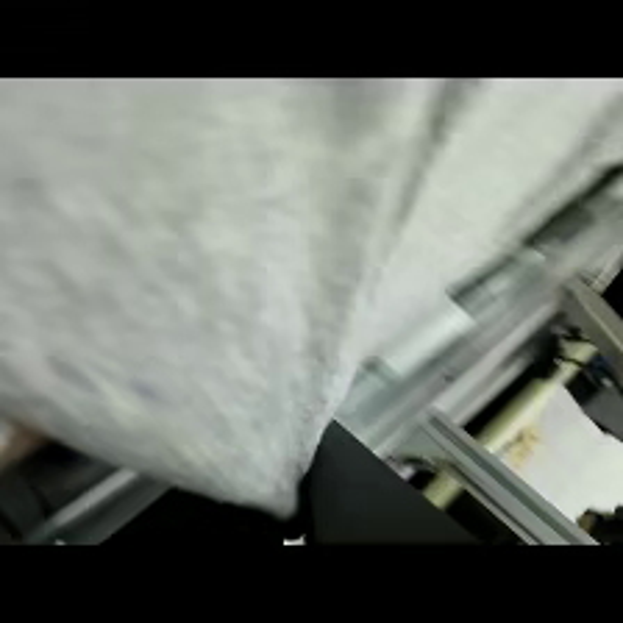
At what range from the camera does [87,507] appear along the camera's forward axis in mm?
244

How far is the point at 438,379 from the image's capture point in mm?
422

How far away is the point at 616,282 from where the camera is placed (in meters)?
0.62

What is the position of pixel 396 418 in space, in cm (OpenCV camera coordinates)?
(6.4, 5.8, 40.2)

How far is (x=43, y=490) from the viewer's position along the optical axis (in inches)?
8.79

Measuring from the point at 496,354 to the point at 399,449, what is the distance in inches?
4.72

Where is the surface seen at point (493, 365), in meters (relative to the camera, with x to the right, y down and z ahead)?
(0.151, 0.032, 0.495)

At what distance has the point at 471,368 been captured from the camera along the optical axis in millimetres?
459

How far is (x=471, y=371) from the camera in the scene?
46.2 centimetres

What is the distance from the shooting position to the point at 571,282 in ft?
1.63

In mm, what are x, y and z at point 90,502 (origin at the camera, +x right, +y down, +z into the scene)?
(-73, 66, 243)

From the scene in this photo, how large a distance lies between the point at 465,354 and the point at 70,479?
0.28 meters

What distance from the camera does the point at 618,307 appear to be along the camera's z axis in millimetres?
629

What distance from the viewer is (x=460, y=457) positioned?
1.301ft
